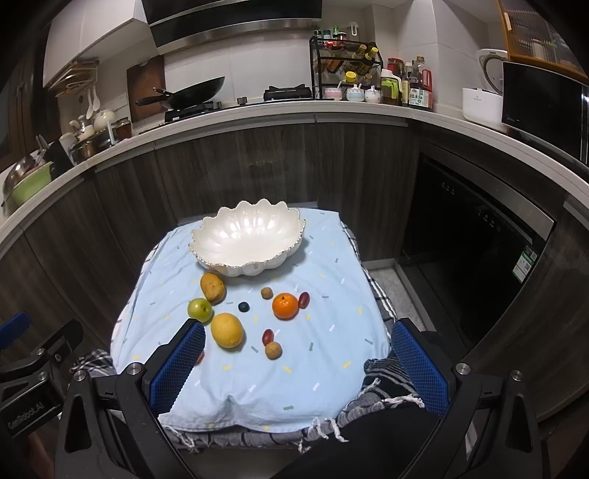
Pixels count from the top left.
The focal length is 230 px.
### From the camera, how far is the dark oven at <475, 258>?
20.3in

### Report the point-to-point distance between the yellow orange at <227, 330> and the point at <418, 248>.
31.6in

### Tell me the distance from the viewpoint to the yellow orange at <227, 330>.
13.0in

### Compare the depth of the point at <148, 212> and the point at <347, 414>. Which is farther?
The point at <148, 212>

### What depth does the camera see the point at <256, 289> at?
18.1in

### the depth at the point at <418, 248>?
33.0in

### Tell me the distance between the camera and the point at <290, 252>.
18.7in

